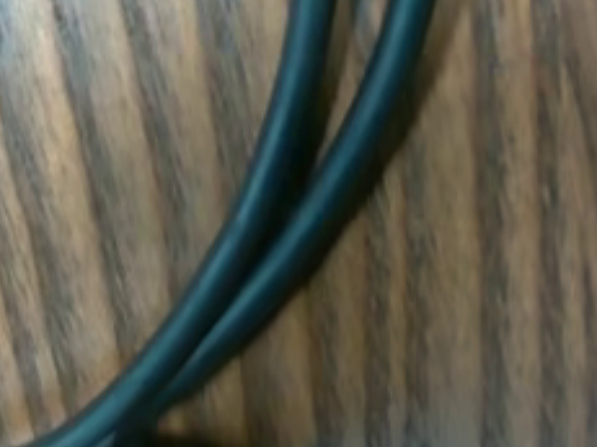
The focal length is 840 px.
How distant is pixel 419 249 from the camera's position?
0.087 m

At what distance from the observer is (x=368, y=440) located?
0.095 metres

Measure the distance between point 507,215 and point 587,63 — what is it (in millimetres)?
16

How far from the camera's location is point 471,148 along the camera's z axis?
84 mm

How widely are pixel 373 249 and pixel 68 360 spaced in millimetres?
38

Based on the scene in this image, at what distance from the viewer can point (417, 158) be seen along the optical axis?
3.31 inches

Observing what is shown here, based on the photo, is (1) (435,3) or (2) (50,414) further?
(2) (50,414)

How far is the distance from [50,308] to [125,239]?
0.044ft

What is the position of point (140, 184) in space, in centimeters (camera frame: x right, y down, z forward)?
(-1.7, -0.4, 8.8)

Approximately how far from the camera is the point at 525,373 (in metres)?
0.091

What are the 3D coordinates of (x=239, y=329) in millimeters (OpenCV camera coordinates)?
(-7, 11, 89)

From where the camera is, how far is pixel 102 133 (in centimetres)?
8.6

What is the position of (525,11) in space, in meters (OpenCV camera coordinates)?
(0.020, -0.019, 0.079)

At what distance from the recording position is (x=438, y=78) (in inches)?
3.21

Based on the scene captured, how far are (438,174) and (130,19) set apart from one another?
34 mm

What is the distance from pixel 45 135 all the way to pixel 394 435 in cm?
5.0

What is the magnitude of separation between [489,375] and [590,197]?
0.021 m

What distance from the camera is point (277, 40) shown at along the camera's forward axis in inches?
3.21

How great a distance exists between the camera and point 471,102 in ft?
0.270
